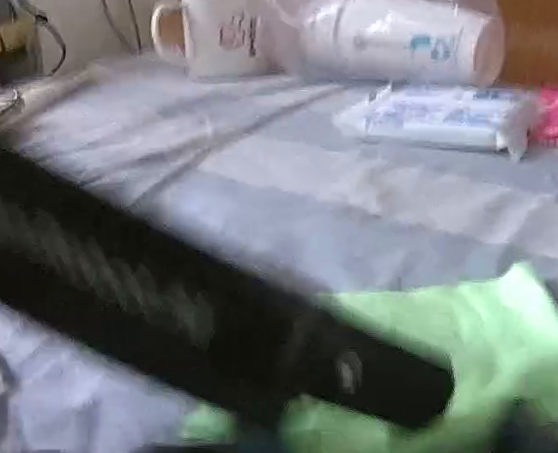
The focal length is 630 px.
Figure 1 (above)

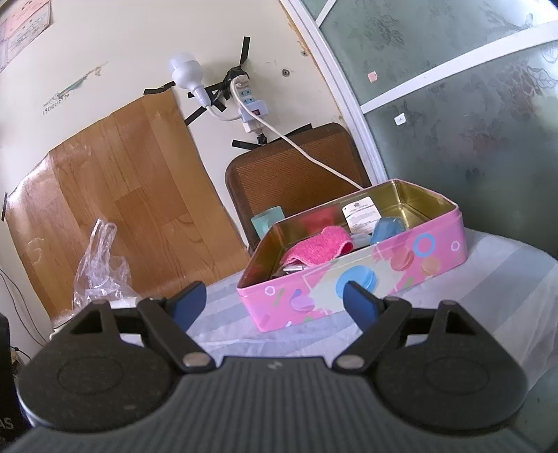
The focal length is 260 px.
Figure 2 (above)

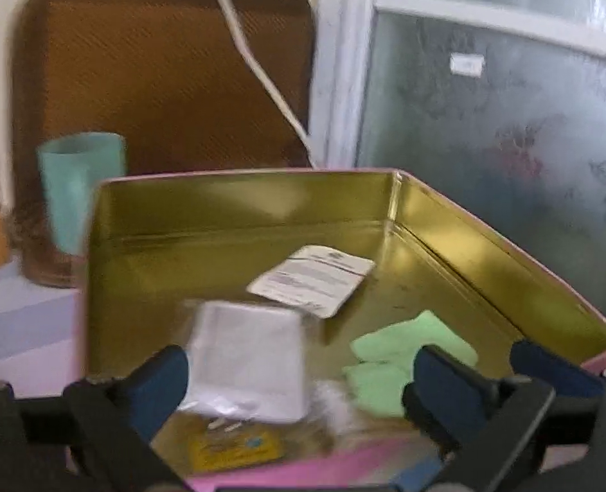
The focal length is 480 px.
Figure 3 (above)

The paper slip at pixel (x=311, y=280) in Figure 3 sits 369 millimetres from the camera.
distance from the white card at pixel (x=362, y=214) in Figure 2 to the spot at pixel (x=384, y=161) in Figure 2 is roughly 215 millimetres
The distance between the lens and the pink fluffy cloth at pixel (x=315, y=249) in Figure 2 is 379 millimetres.
